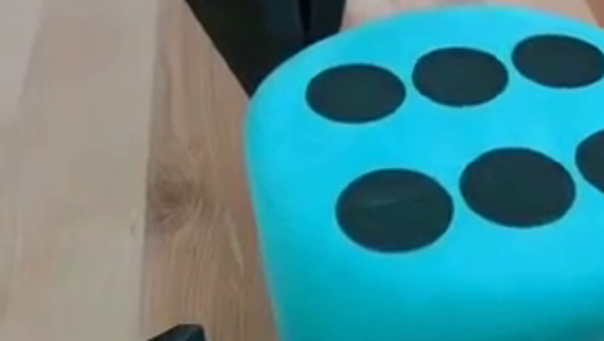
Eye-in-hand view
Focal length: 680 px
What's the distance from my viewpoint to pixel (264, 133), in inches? 4.4 inches.
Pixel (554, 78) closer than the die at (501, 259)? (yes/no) No.
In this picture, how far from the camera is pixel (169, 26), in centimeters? 28.0 centimeters.
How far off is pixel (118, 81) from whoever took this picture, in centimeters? 25.7 centimeters.
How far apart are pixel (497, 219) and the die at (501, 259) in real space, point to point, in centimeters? 0.7 centimeters.
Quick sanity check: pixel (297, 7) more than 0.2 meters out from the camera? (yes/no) No.
